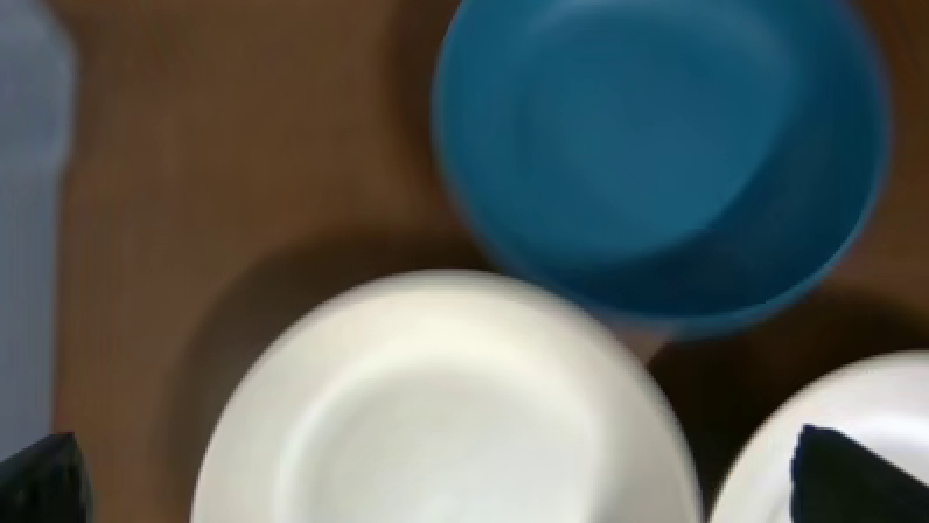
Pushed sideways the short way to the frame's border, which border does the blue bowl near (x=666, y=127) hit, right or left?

right

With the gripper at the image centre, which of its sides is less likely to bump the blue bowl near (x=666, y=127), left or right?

left

